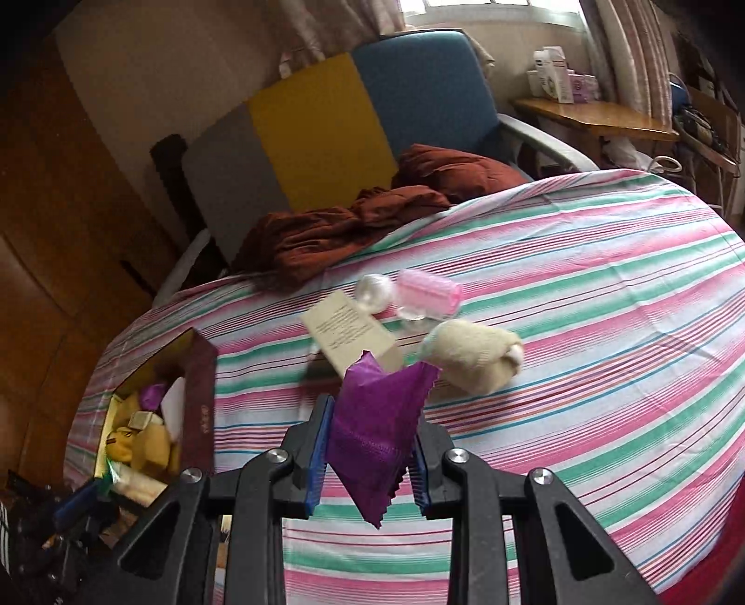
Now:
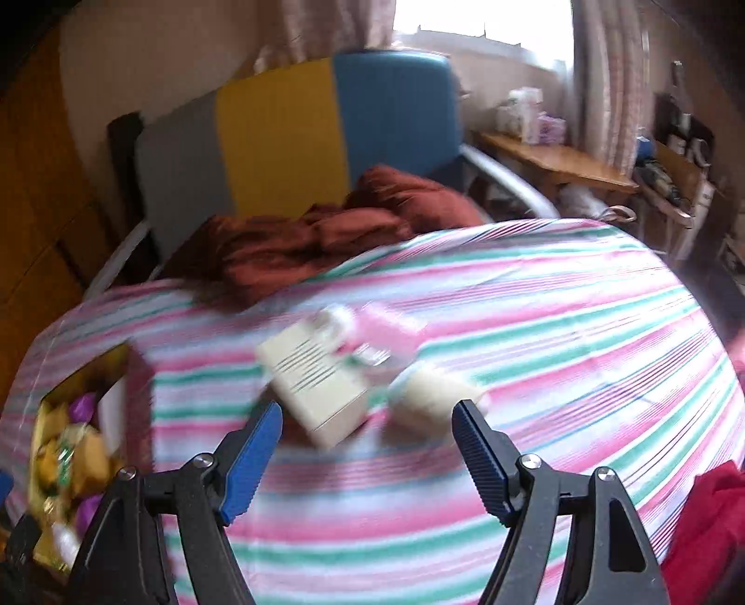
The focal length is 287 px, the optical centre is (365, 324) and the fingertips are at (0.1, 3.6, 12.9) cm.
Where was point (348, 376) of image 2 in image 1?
[381, 333]
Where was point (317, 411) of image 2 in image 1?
[348, 364]
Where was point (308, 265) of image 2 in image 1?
[352, 243]
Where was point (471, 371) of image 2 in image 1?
[512, 325]
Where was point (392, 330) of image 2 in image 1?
[428, 291]
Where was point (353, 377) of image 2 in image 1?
[384, 332]
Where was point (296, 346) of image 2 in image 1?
[333, 311]
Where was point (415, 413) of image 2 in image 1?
[445, 363]
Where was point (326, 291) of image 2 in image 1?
[371, 265]
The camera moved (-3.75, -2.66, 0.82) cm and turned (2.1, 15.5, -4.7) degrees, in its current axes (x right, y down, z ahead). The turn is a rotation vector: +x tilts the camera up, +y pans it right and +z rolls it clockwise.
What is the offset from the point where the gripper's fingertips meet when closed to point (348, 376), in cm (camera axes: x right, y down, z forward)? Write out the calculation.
In image 1: (381, 333)
Lens distortion: small
Without the rotation = (381, 333) rotated by (-2.1, -15.5, 4.7) degrees = (301, 342)
Shift in x = 301 - 348 = -47 px
Pixels from centre = 301 - 365 = -64 px
Depth = (focal length * move right - pixels from centre * move ahead) / shift = (287 * (-3.75) - (-64) * 0.82) / (-47) = (-1076.25 - (-52.48)) / (-47) = -1023.77 / (-47) = 21.8 cm
Right of the camera = (x - centre x) * depth / focal length = (348 - 365) * 21.8 / 287 = -1.3 cm
Down from the camera = (y - centre y) * depth / focal length = (376 - 324) * 21.8 / 287 = 3.9 cm
From the fingertips = (right, down, depth) - fingertips = (-1.3, 3.9, 21.8) - (0.1, 3.6, 12.9) = (-1.4, 0.3, 8.9) cm
Between the fingers? no
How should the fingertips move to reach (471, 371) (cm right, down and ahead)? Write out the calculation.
In image 1: (512, 325)
Lens distortion: too large to triangulate
Depth ~ 26.4 cm
Right of the camera ~ 10.4 cm
Down from the camera ~ 4.6 cm
From the fingertips = (right, down, depth) - fingertips = (10.4, 4.6, 26.4) - (0.1, 3.6, 12.9) = (10.3, 1.0, 13.5) cm
Between the fingers? no
